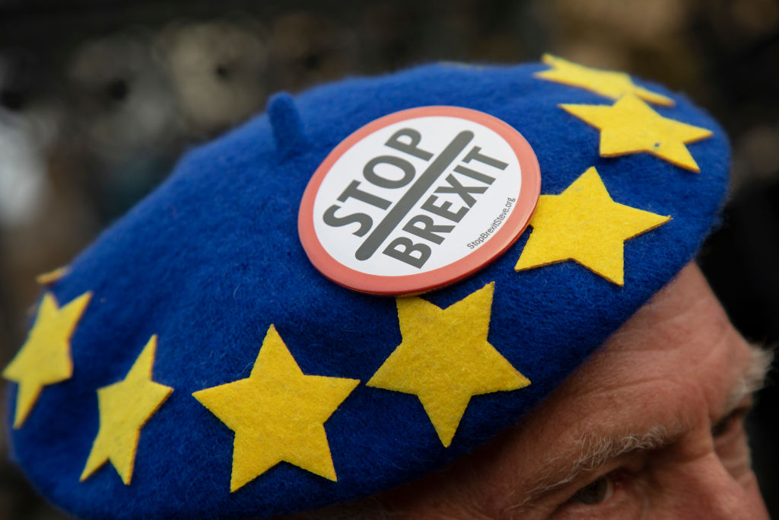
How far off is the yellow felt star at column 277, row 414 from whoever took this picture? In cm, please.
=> approx. 36.4 centimetres
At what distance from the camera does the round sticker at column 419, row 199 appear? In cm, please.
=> approx. 37.6 centimetres
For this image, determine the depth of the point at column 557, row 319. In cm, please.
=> approx. 34.9 centimetres
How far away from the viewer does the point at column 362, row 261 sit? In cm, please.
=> approx. 36.5 centimetres
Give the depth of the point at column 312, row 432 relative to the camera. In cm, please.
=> approx. 36.2 centimetres
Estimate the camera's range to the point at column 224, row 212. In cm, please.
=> approx. 40.6 centimetres
